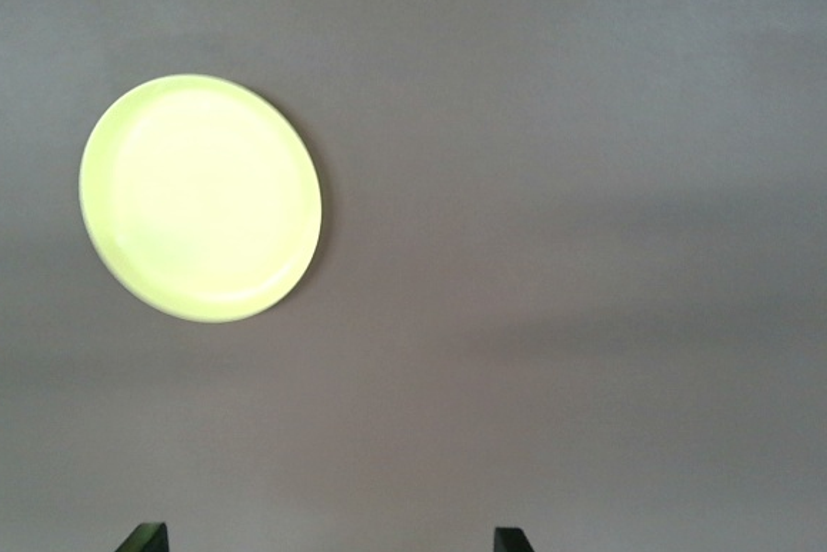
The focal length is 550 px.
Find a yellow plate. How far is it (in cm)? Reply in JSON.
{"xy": [203, 202], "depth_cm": 43.6}
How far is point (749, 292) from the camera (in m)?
0.459
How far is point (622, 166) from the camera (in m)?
0.422
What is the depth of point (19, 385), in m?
0.505
